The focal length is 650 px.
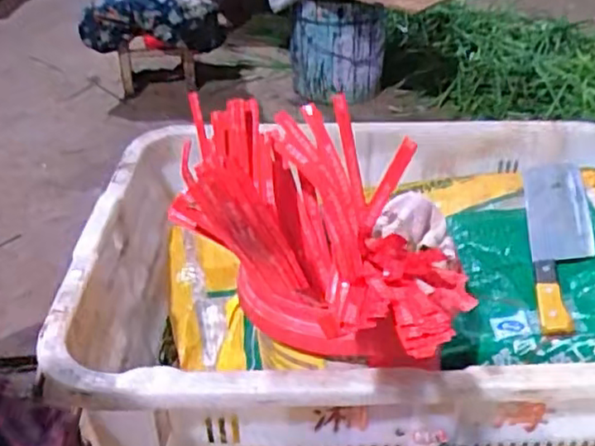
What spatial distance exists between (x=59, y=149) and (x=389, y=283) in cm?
123.9

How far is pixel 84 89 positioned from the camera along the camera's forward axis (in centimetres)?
177.0

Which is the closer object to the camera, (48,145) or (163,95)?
(48,145)

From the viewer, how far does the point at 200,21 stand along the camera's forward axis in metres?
1.602

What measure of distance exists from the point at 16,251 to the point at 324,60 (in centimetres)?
87.0

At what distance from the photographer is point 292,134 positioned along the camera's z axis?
1.745 ft

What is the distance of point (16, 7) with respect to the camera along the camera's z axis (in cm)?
224.2

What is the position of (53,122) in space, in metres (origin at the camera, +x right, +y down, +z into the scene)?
(-0.600, -0.247, 1.618)

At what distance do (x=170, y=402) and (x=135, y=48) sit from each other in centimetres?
139.5

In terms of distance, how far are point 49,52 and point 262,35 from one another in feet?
2.131

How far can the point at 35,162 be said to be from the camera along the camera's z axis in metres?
1.457

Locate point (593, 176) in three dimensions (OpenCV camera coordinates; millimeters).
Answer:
(357, -56, 770)

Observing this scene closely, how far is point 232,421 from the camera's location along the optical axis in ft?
1.802

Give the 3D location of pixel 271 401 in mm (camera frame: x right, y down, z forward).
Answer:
(-20, 140, 510)

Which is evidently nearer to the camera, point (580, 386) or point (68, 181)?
point (580, 386)

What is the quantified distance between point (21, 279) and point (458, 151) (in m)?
0.775

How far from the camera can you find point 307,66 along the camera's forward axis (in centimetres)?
169.4

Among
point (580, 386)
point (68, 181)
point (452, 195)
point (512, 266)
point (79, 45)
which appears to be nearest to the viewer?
point (580, 386)

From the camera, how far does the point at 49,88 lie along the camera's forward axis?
1.787 metres

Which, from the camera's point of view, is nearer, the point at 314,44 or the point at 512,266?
the point at 512,266

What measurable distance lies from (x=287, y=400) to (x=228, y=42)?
61.86 inches

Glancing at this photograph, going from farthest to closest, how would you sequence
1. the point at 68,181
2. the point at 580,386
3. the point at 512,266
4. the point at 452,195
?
the point at 68,181
the point at 452,195
the point at 512,266
the point at 580,386

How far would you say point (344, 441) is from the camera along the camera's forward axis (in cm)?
57.3
